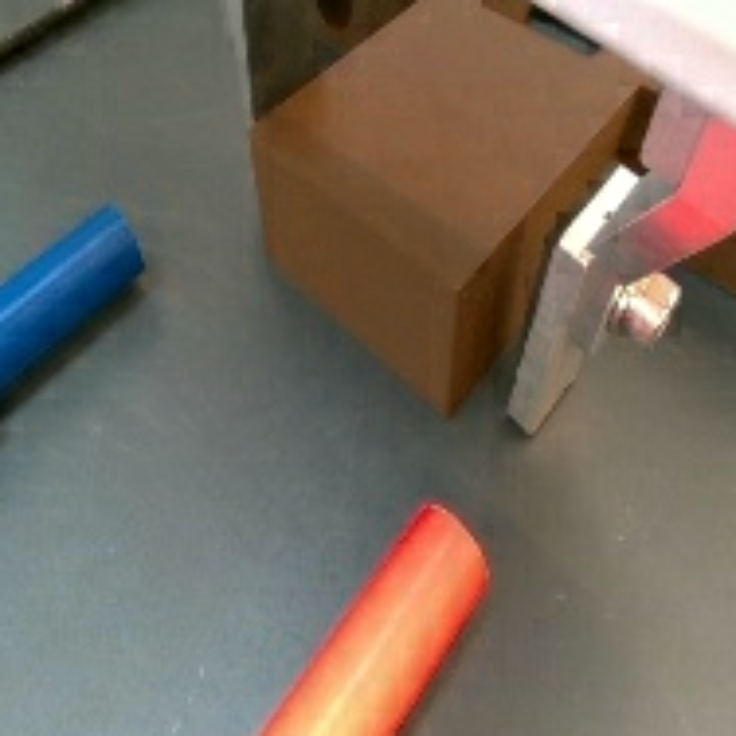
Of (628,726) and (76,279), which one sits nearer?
(628,726)

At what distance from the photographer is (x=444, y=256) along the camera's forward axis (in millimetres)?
116

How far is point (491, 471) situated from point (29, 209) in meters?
0.14

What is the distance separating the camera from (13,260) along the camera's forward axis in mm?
163

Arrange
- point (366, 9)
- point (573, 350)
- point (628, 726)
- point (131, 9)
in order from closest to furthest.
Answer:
point (628, 726)
point (573, 350)
point (366, 9)
point (131, 9)

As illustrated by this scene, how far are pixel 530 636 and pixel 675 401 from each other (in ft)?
0.18

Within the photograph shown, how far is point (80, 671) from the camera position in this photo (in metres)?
0.11

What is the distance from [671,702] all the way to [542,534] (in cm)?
3.0

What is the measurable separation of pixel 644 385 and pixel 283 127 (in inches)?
3.61

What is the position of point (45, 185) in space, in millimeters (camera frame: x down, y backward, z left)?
(-41, -179, 96)

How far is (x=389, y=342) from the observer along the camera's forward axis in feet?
0.45

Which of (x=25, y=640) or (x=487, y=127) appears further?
(x=487, y=127)

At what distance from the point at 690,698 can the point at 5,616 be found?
0.12 m

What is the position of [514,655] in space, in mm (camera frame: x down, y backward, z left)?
(38, -109, -26)

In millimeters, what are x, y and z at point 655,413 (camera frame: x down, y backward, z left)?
(7, -134, -63)

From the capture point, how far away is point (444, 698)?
105mm

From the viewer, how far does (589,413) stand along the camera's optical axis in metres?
0.13

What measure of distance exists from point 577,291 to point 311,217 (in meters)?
0.06

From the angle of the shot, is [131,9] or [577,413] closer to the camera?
[577,413]

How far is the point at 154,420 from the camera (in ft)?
0.45

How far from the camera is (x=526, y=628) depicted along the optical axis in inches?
4.37

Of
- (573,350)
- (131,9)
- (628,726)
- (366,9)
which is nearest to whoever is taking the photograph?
(628,726)

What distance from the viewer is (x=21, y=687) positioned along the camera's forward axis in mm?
107
